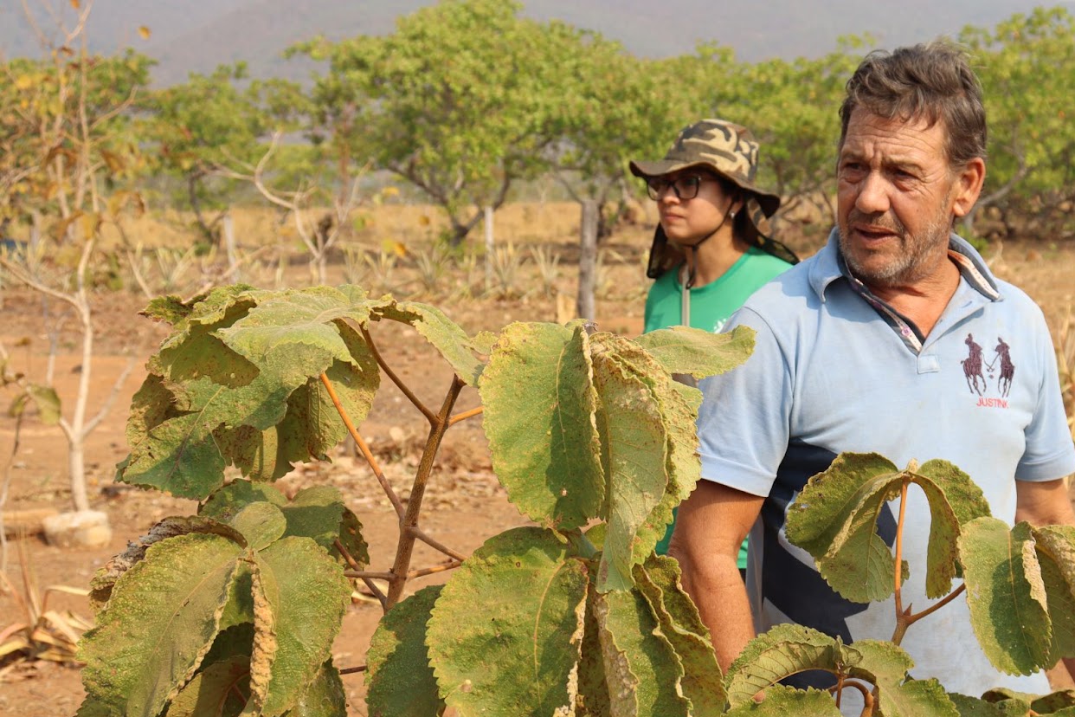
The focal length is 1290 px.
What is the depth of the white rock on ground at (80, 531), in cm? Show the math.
Opposite edges: (43, 534), (111, 526)
Physical span: about 32.9 cm
Span in pixels = sqrt((111 - 43)^2 + (534 - 526)^2) = 68 px
Distance from the camera = focal length * physical span / span in pixels = 1290 * 32.9 / 68 = 624.1 cm
